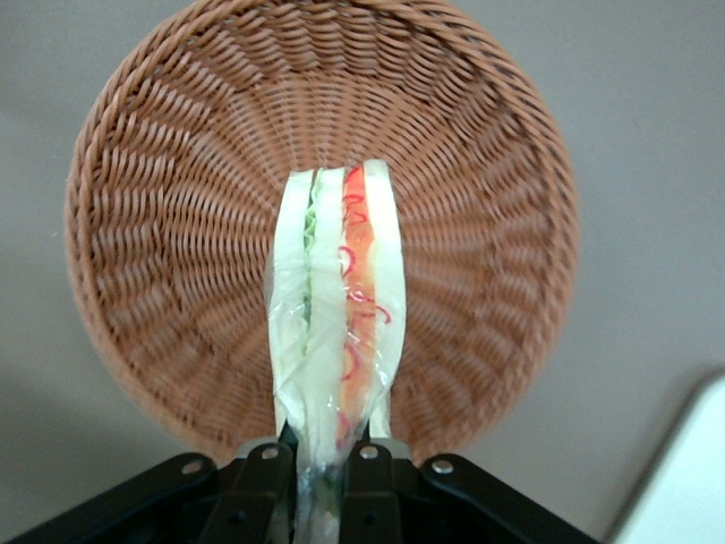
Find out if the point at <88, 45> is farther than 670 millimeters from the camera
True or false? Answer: false
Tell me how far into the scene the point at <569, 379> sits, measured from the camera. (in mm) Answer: 320 millimeters
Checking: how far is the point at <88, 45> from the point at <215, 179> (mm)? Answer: 122 millimeters
